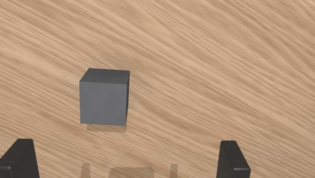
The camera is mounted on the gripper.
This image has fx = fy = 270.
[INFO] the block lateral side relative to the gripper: left
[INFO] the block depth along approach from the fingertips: 12.8 centimetres
